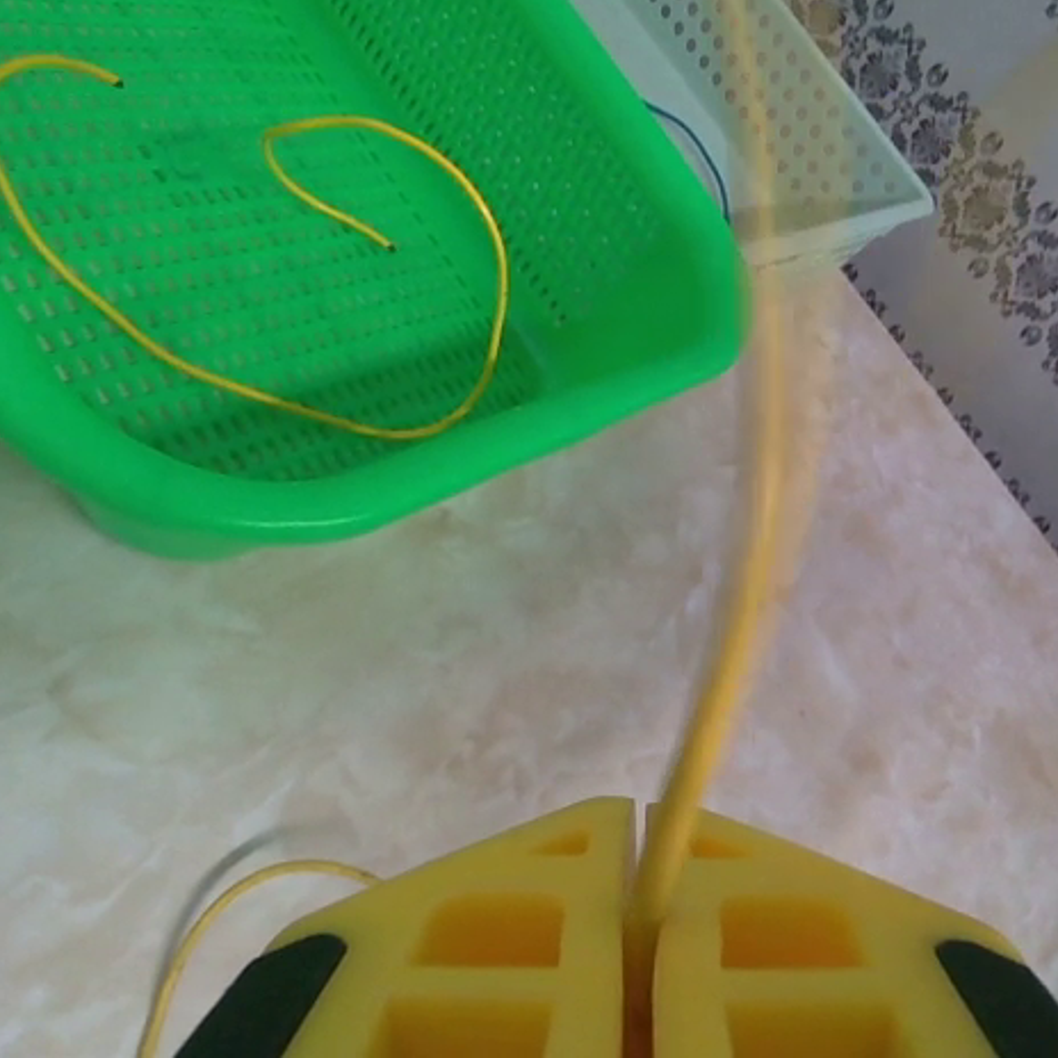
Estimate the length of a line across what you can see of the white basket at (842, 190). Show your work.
Real size ≈ 9.0 cm
Opposite edges: (693, 127), (816, 44)
Apparent size = √((816 − 693)² + (127 − 44)²) = 148 px
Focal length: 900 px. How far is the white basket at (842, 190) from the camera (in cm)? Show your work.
Distance from the camera = focal length × real size ÷ apparent size = 900 × 9.0 ÷ 148 = 54.7 cm
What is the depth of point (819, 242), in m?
0.425
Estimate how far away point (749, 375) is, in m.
0.488
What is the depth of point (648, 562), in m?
0.384
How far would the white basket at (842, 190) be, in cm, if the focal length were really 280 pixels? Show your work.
Distance from the camera = focal length × real size ÷ apparent size = 280 × 9.0 ÷ 148 = 17.0 cm
